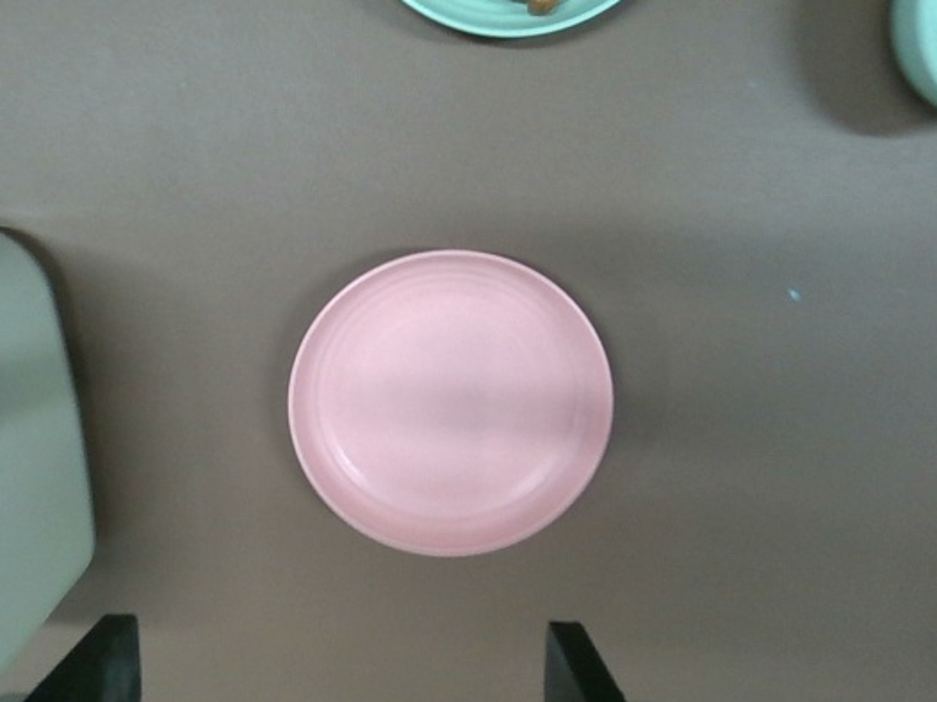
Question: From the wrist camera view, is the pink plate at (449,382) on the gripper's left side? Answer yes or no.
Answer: No.

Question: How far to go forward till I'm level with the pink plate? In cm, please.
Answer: 28.3 centimetres.

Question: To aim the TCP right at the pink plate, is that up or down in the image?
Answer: Up.

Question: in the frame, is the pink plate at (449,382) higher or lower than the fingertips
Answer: Higher.

